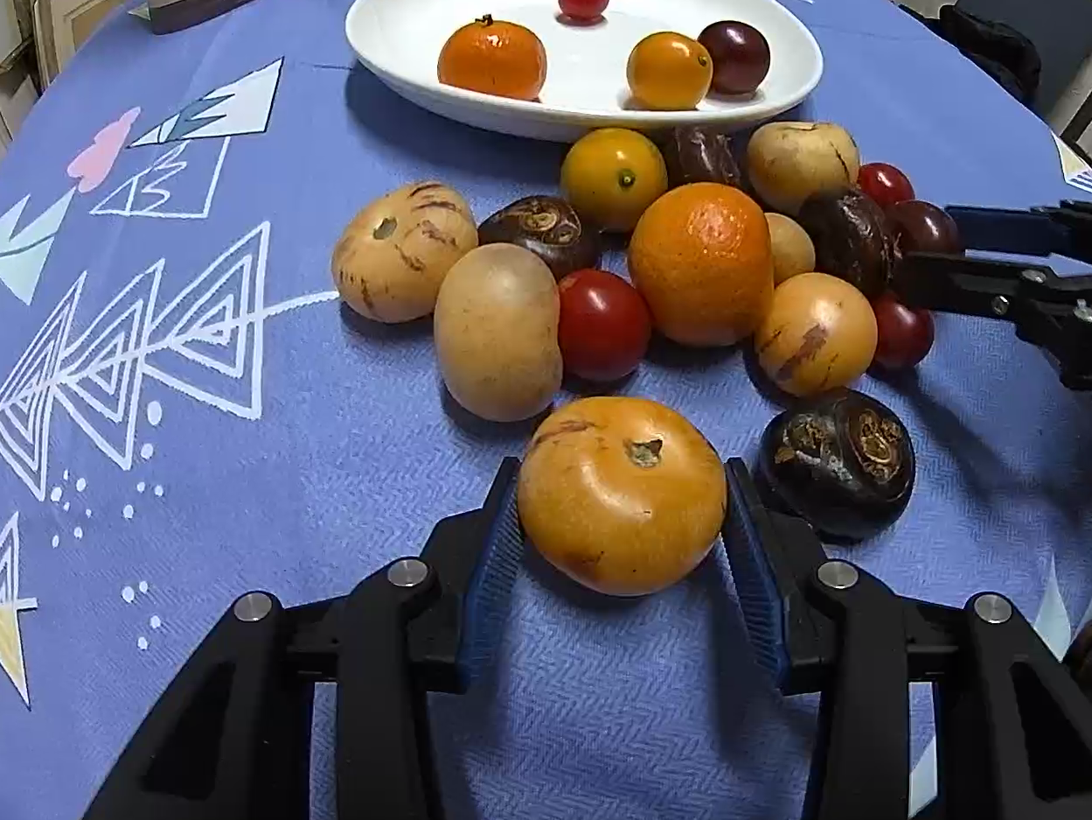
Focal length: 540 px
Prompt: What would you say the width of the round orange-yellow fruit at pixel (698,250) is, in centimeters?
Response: About 4.0 cm

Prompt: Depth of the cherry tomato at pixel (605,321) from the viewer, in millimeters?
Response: About 138 mm

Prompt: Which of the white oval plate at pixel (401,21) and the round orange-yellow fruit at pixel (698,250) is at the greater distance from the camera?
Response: The white oval plate

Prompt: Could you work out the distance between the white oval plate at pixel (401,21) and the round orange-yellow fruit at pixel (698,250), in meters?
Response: About 0.240 m

